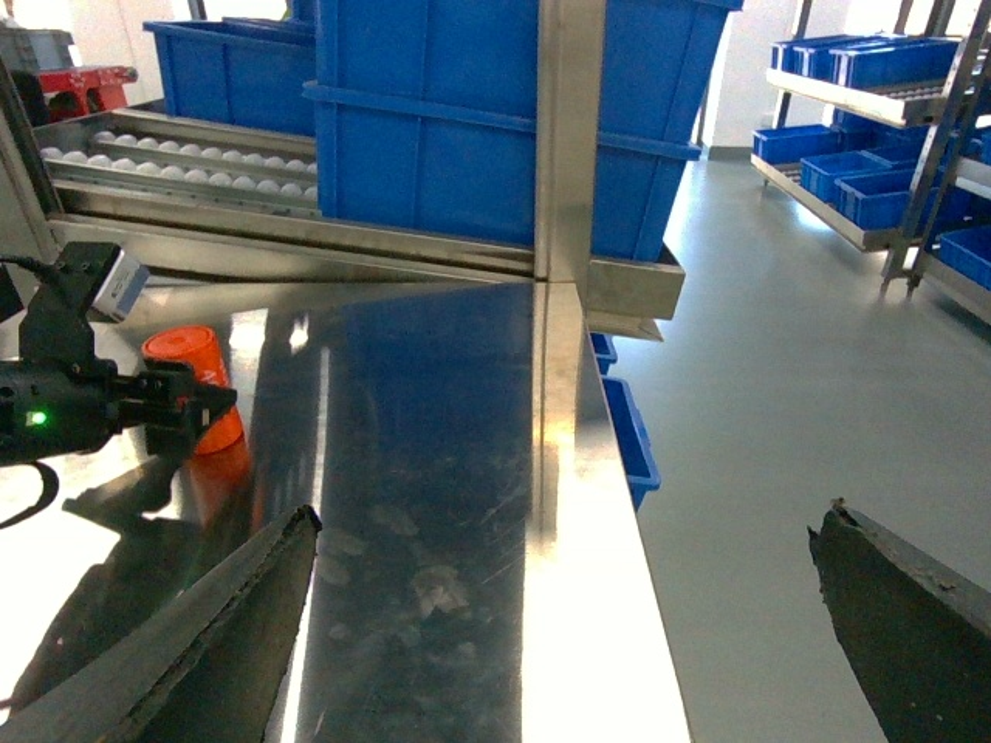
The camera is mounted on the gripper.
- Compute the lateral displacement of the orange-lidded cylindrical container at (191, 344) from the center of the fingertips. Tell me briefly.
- Something like 23.0 centimetres to the left.
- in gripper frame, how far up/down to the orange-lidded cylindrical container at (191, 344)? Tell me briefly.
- It's 11.7 centimetres down.
